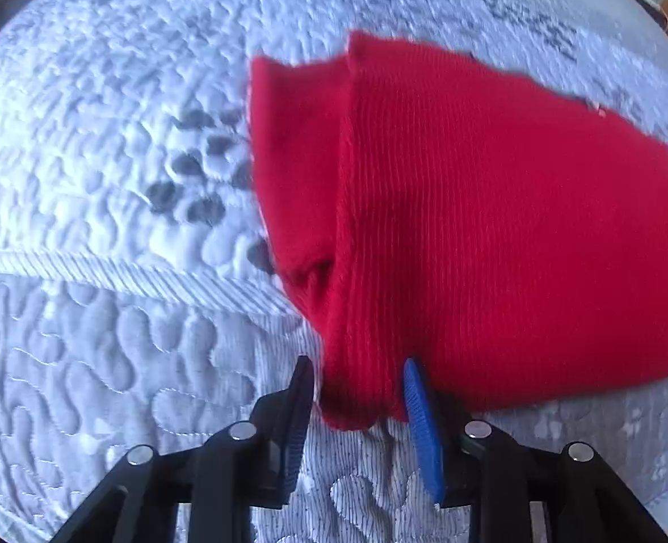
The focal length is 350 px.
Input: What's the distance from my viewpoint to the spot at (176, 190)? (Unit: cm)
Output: About 17.2 cm from the camera.
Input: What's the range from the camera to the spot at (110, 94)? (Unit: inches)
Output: 7.8 in or so.
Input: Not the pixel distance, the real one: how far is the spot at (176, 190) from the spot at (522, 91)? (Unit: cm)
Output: Approximately 26.6 cm.
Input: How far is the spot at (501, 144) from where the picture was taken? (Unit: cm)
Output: Maybe 17.9 cm.
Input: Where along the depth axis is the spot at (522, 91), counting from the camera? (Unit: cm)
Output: Around 22.7 cm.
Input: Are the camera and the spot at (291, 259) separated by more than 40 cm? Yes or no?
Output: No
